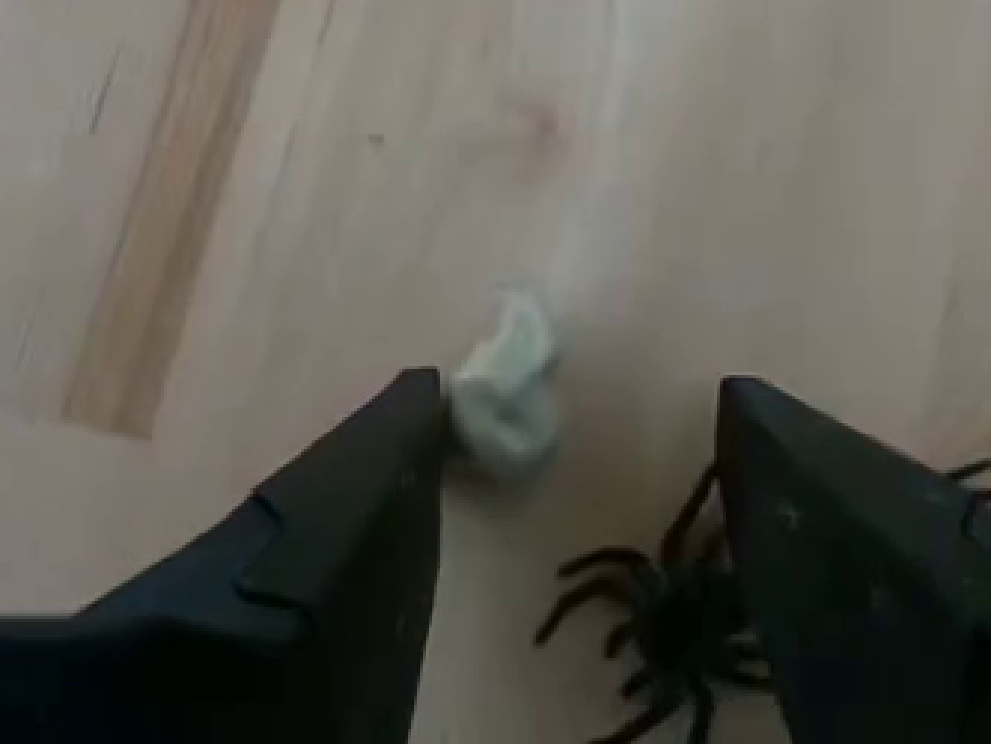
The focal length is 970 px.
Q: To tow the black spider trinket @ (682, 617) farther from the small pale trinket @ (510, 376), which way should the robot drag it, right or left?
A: right
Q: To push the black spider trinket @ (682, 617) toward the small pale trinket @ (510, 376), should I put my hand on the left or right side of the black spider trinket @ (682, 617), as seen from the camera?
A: right
